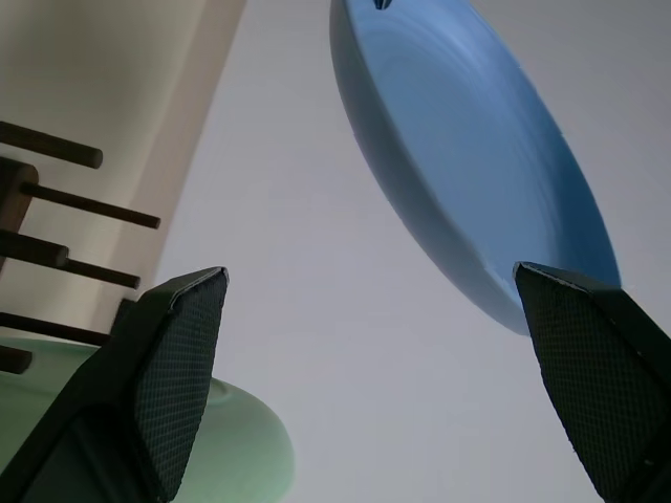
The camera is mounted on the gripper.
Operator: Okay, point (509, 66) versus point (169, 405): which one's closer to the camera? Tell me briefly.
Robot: In the depth comparison of point (509, 66) and point (169, 405), the closer one is point (169, 405).
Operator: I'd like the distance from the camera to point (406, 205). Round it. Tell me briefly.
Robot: The range from the camera to point (406, 205) is 11 centimeters.
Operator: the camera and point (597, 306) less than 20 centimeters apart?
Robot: yes
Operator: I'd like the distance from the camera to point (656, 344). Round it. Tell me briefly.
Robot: Measured from the camera, point (656, 344) is 6 centimeters away.
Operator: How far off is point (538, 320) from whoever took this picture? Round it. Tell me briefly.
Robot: The camera sees point (538, 320) at a depth of 9 centimeters.
